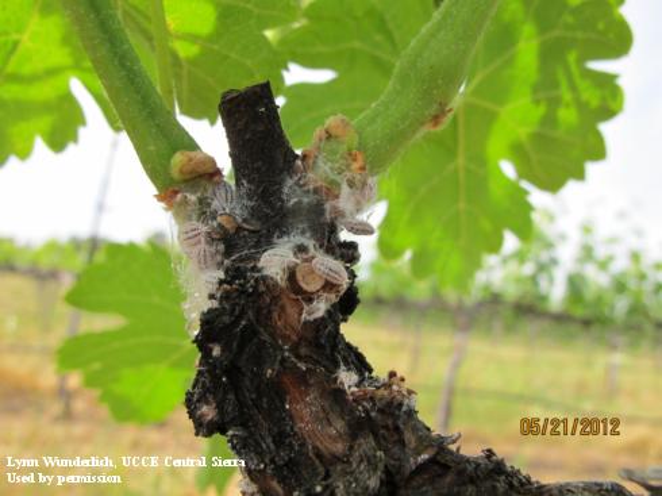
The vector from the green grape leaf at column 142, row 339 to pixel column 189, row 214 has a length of 107 millimetres.
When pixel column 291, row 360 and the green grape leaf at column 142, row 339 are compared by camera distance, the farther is the green grape leaf at column 142, row 339.
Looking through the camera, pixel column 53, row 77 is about 190 millimetres away.
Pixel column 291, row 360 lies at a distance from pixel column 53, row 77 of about 86 millimetres.
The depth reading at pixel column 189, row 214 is 136 millimetres.
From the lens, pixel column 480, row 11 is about 137 millimetres away.
